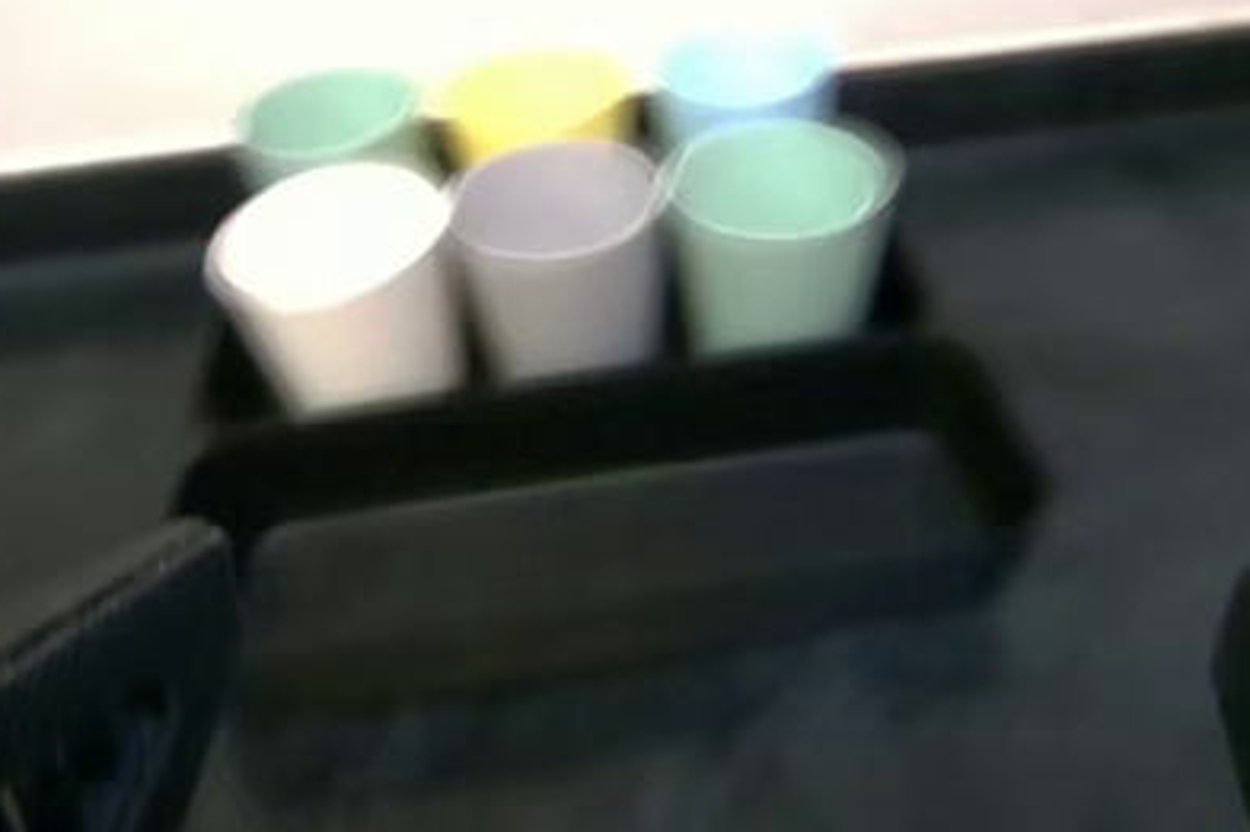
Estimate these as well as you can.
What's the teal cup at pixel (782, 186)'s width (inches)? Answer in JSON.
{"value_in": 2.7}
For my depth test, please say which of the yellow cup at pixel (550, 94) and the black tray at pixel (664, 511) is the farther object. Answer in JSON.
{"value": "yellow cup"}
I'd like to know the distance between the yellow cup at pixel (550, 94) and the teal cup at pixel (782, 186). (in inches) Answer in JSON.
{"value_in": 4.5}
